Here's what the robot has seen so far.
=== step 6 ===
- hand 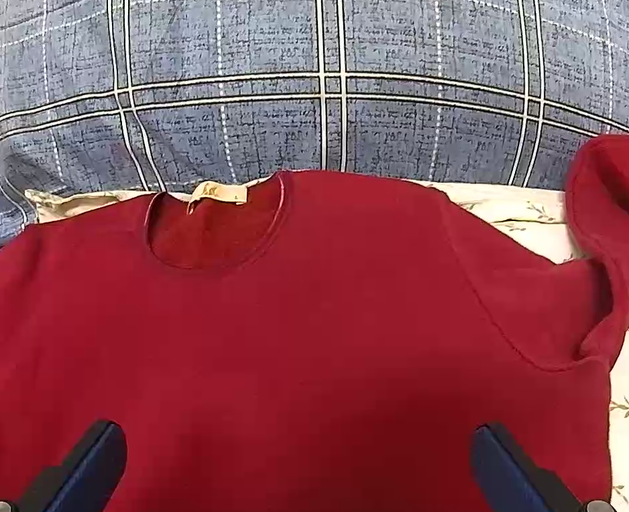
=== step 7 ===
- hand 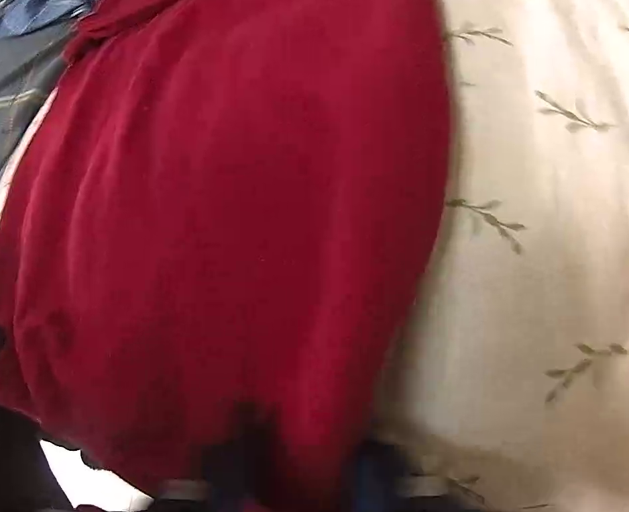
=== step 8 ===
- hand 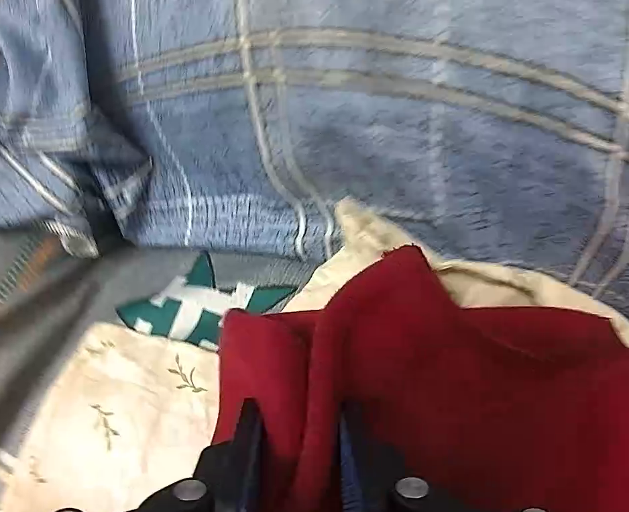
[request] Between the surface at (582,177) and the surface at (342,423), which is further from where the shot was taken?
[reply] The surface at (582,177).
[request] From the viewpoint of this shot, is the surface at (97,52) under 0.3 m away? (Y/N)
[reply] Y.
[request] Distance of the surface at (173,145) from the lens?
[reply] About 0.222 m.
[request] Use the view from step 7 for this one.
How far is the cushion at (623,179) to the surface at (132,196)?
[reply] About 0.187 m.
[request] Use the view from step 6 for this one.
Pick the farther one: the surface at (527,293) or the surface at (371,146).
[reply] The surface at (371,146).
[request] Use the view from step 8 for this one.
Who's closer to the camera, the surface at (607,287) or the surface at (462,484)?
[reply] The surface at (462,484).
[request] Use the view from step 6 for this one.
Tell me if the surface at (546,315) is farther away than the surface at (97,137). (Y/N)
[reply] N.
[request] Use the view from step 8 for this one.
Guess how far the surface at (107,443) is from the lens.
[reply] About 0.155 m.
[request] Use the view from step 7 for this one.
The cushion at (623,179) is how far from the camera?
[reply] About 0.090 m.
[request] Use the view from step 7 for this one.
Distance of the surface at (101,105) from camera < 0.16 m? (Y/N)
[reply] N.
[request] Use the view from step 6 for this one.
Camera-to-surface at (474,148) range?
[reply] About 0.291 m.
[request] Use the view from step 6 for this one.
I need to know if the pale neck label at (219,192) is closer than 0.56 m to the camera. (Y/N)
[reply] Y.
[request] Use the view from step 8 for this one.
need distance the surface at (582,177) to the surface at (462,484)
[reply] About 0.113 m.
